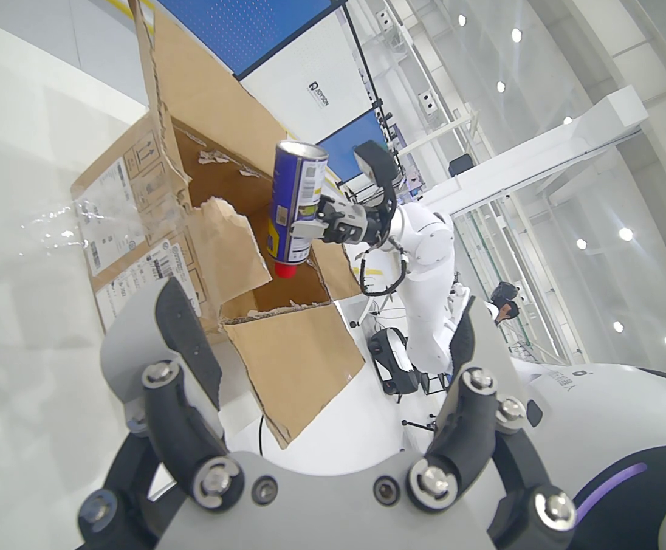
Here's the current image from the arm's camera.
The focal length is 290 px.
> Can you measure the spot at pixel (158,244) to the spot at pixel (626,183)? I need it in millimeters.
6623
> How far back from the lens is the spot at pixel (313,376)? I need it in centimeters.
33.3
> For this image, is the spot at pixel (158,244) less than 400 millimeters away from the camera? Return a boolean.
true
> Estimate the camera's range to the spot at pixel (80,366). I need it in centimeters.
27.8
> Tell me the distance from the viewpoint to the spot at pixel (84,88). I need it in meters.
0.415
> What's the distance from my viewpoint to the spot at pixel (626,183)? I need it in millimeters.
4469
